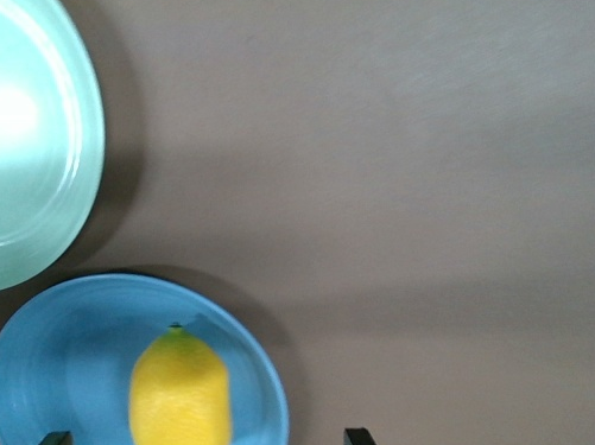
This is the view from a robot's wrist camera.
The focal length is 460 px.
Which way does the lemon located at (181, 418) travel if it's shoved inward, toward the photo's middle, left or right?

right

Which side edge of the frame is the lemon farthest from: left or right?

right

